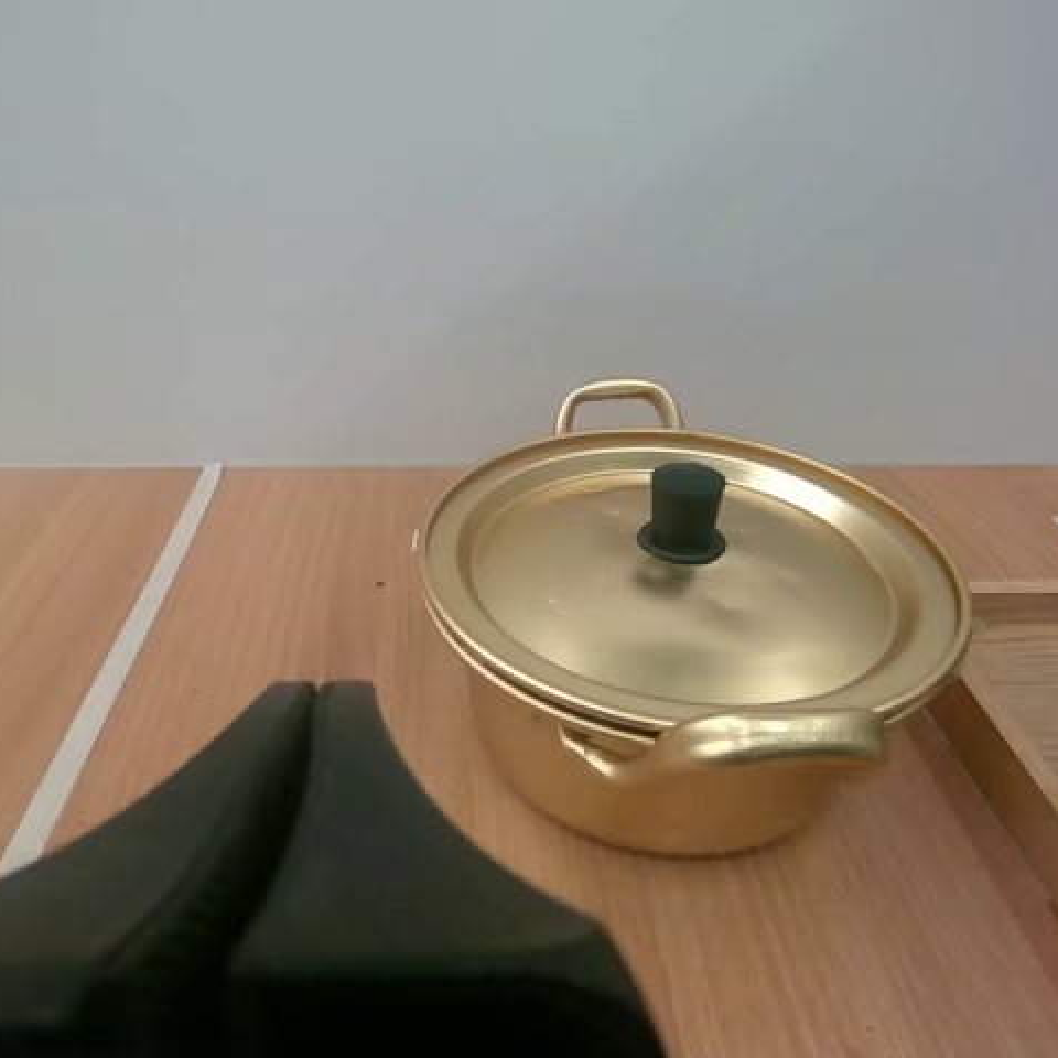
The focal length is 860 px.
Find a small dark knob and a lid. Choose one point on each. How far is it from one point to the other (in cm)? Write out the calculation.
Small dark knob: pixel (684, 534), depth ≈ 26.7 cm
Lid: pixel (651, 578), depth ≈ 26.3 cm
Offset across the image ≈ 1.8 cm
Depth offset = 26.7 − 26.3 = 0.4 cm
Straight-line distance = √(offset across the image² + depth offset²) = √(1.8² + 0.4²) = 1.8 cm
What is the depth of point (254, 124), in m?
0.405
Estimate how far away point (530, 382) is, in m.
0.466
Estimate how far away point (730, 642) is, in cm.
24.1
